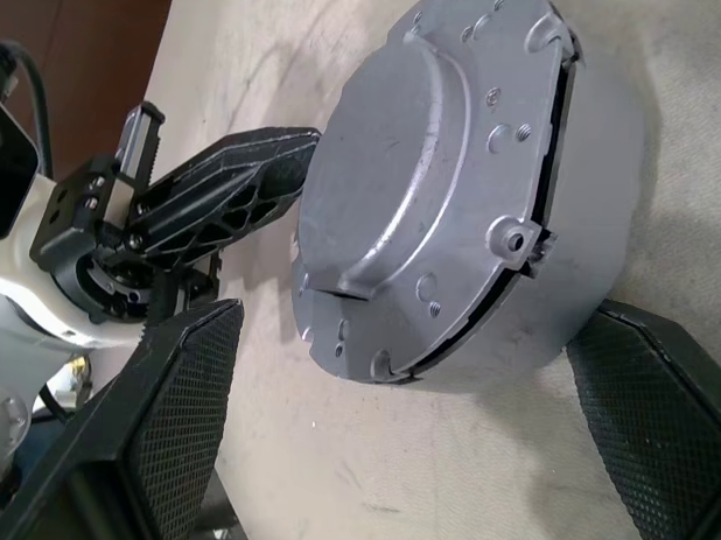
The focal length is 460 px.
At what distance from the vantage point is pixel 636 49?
0.321ft

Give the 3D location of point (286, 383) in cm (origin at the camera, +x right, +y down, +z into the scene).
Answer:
(-3.1, 4.8, 19.5)

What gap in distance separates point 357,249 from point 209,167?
7.7cm

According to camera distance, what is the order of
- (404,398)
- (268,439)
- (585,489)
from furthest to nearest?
(268,439), (404,398), (585,489)

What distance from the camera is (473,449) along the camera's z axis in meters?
0.116

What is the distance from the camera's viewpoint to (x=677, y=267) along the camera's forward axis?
87 millimetres

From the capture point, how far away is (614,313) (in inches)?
3.15

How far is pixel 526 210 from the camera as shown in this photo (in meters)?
0.069

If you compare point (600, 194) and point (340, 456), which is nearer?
point (600, 194)

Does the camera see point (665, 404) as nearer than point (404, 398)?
Yes

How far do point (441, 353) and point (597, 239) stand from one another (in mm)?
33

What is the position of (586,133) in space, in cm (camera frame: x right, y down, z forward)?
(3.7, -2.2, 7.4)

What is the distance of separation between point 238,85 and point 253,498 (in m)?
0.246

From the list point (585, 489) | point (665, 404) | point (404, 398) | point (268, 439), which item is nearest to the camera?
point (665, 404)

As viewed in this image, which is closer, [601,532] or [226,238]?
[601,532]

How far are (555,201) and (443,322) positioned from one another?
27 mm

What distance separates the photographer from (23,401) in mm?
213

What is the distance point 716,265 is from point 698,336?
0.044 feet

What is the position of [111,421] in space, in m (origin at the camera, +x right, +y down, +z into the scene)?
(-0.032, 0.020, 0.059)

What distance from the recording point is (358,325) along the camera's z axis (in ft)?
0.331

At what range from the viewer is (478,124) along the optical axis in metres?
0.082

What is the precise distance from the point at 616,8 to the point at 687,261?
60mm

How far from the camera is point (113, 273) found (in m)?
0.160
